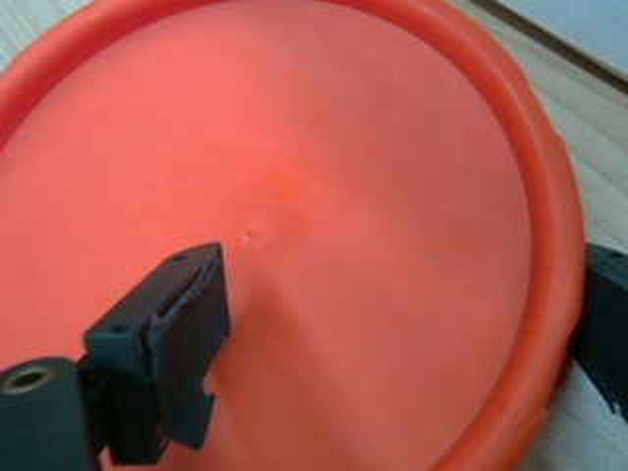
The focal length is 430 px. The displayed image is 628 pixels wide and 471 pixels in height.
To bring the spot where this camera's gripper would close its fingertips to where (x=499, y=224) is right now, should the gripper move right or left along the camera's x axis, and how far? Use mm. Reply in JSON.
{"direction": "right", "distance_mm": 20}

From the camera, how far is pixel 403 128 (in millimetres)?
100

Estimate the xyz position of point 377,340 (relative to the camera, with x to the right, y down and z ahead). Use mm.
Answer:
(13, 21, 86)

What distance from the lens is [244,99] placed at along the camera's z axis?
4.49 inches

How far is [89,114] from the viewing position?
0.124 metres

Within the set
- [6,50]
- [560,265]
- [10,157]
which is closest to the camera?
[560,265]

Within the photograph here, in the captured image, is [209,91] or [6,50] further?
[6,50]

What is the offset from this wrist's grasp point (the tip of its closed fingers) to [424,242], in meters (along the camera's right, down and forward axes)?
(0.005, -0.005, -0.021)

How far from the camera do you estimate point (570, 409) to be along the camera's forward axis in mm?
91

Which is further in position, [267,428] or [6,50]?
[6,50]

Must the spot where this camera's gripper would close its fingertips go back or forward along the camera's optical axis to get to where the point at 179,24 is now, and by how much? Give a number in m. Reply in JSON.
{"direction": "forward", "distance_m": 0.022}

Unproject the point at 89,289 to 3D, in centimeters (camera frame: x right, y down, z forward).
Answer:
(-5.1, 1.2, 10.1)

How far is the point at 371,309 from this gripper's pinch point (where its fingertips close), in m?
0.026

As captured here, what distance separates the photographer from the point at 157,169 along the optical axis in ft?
0.362

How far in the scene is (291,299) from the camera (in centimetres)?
9.2

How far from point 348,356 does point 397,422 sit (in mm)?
16

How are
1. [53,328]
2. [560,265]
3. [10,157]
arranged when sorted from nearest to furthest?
1. [560,265]
2. [53,328]
3. [10,157]

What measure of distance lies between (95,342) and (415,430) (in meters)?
0.056

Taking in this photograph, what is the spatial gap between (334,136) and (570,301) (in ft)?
0.204

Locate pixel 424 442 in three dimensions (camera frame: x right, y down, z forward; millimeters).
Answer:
(21, 38, 77)

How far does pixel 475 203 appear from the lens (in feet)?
0.296

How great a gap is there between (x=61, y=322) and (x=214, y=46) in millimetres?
83

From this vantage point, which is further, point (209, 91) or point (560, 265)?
point (209, 91)

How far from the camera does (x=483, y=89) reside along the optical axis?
0.096 metres

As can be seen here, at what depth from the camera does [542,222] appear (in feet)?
0.271

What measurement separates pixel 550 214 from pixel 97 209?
104mm
